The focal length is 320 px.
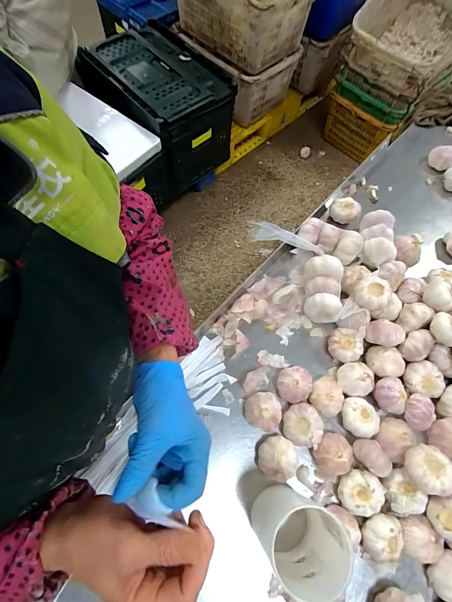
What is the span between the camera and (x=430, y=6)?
152.7 cm

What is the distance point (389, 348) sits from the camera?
530 mm

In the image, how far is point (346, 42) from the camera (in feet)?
4.874

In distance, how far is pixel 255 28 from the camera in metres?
1.293

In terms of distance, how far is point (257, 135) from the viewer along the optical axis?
185.9 cm

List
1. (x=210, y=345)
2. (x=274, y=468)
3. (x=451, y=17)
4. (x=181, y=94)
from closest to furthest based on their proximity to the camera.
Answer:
(x=274, y=468) < (x=210, y=345) < (x=181, y=94) < (x=451, y=17)

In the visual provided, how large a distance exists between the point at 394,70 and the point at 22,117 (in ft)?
5.802

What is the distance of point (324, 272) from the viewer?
56.6cm

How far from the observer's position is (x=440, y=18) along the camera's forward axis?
1517 millimetres

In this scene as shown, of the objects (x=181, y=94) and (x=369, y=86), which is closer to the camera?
(x=181, y=94)

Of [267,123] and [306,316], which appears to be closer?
[306,316]

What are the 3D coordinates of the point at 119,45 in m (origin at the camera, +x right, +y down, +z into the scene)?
(-0.459, -1.101, 1.366)

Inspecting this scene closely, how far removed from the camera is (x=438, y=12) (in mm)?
1523

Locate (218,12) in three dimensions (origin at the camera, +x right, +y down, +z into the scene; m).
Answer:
(-0.032, -1.248, 1.371)

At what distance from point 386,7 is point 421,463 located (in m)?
1.966

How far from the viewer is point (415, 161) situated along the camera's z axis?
0.772 m

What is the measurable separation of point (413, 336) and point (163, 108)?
1202 millimetres

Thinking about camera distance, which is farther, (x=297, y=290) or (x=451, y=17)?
(x=451, y=17)

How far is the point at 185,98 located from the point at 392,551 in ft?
4.773

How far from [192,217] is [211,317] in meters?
1.259

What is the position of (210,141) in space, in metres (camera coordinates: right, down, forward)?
(-0.070, -0.734, 1.456)

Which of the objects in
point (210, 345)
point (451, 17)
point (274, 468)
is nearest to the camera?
point (274, 468)

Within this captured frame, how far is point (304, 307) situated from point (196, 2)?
5.339 ft
